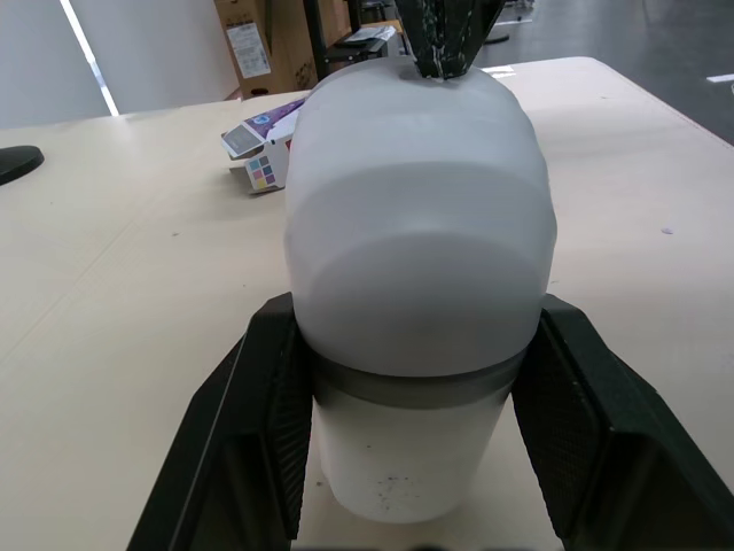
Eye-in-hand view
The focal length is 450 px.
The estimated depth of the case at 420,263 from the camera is 6 centimetres.
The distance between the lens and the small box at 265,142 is 29 centimetres.
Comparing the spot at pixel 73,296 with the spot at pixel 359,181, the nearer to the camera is the spot at pixel 359,181.
